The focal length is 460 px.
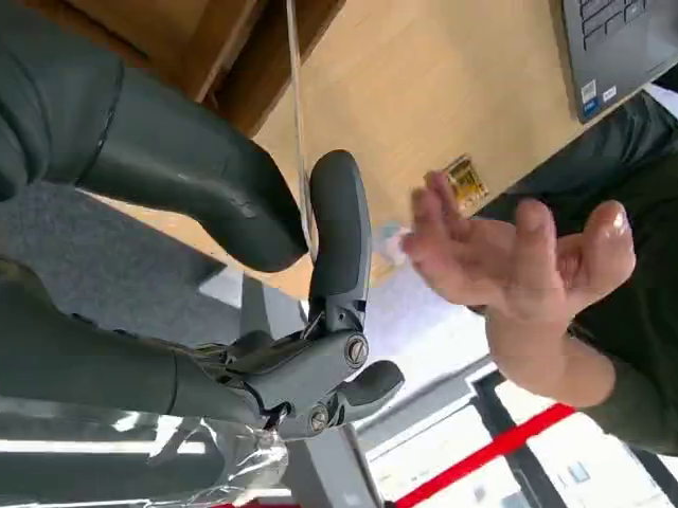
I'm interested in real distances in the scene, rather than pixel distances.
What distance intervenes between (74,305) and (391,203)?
4.333ft

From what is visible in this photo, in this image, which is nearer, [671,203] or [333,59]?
[333,59]

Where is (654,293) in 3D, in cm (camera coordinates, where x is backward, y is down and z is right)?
(-64.0, 5.5, 43.2)

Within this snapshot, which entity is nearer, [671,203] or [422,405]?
[671,203]

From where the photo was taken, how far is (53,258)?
127.7 cm

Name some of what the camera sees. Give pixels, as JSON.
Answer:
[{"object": "card", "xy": [299, 118]}]

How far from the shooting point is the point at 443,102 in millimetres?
441

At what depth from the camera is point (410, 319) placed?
2252 mm

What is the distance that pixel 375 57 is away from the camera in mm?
380

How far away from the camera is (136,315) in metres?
1.585

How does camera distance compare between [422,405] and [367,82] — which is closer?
[367,82]

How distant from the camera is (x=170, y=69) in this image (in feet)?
0.858

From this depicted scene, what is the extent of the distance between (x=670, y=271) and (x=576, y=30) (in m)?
0.390

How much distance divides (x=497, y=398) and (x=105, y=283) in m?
2.486

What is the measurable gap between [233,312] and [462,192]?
4.494ft

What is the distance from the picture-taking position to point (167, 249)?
1409mm

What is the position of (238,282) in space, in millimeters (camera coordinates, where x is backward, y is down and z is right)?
(-1594, 98, -352)

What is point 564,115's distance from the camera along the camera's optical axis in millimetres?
519
